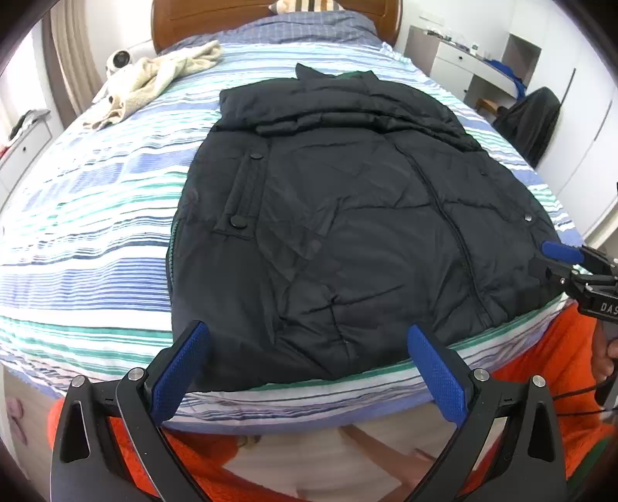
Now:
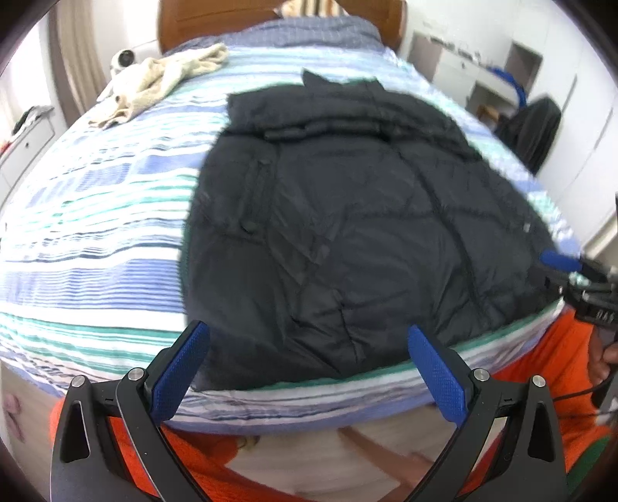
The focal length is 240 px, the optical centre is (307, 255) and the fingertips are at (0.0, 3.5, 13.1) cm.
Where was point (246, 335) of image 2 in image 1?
[232, 334]
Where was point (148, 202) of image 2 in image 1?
[139, 201]
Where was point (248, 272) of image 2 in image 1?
[235, 270]
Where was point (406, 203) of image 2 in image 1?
[402, 195]
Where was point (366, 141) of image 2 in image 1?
[360, 132]
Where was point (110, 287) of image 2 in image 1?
[100, 287]
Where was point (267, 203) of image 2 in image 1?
[257, 198]
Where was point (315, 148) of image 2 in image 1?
[307, 141]
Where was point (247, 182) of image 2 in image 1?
[238, 177]
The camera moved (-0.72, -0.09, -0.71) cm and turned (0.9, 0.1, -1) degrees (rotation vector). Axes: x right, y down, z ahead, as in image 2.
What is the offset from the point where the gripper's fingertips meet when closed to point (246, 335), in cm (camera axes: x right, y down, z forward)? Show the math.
In image 1: (232, 334)
Lens distortion: too large to triangulate
Depth ≈ 12.6 cm
Right of the camera ≈ -3.4 cm
Down from the camera ≈ 4.4 cm
From the fingertips = (right, down, depth) - fingertips = (-3.4, 4.4, 12.6) - (0.0, 3.5, 13.1) = (-3.4, 0.9, -0.5) cm
Is that point where the fingertips would close? maybe
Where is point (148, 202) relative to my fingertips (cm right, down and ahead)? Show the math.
In image 1: (139, 201)
Lens distortion: too large to triangulate
Depth ≈ 22.4 cm
Right of the camera ≈ -18.2 cm
Down from the camera ≈ -6.0 cm
From the fingertips = (right, down, depth) - fingertips = (-18.2, -6.0, 22.4) - (0.0, 3.5, 13.1) = (-18.2, -9.5, 9.3) cm
Is that point where the fingertips would close? no
